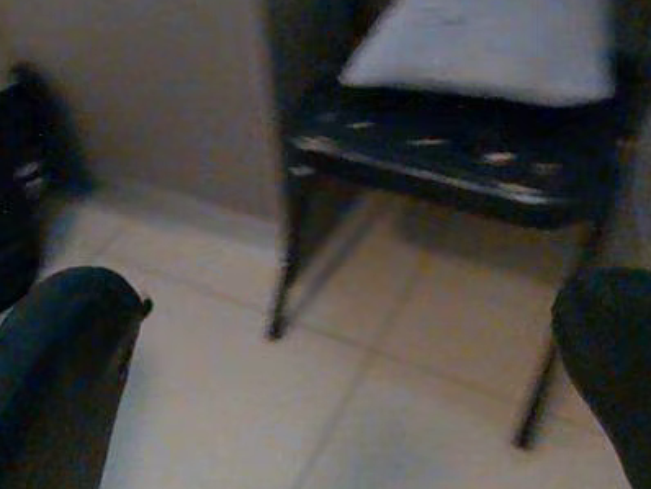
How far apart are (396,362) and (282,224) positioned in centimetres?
28.6

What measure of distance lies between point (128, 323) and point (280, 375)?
823mm

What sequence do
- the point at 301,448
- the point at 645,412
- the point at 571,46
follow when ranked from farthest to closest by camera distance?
the point at 301,448, the point at 571,46, the point at 645,412

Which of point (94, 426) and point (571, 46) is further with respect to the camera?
point (571, 46)

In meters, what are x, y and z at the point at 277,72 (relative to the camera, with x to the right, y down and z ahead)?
(-0.062, -0.217, 0.838)

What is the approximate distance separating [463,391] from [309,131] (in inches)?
15.23

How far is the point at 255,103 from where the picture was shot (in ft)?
2.903

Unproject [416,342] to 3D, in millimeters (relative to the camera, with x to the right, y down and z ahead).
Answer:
(123, 135, 919)

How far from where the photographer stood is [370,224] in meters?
1.090

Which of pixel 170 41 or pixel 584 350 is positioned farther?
pixel 170 41

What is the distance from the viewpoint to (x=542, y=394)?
2.614 feet

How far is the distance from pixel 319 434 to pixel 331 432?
0.58 inches

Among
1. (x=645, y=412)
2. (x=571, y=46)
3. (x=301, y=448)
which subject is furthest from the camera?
(x=301, y=448)

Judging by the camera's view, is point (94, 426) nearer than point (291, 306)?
Yes

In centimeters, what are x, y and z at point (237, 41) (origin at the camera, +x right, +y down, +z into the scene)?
(-11.1, -25.5, 83.1)

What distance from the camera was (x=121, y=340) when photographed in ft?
0.315

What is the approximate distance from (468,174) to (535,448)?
36.1 cm

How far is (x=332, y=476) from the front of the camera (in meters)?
0.805

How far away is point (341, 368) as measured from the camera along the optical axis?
0.901 m

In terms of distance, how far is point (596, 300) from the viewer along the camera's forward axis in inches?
3.64

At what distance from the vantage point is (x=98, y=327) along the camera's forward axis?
0.285 feet

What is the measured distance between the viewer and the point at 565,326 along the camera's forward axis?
0.335 feet

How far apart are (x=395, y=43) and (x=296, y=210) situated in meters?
0.261
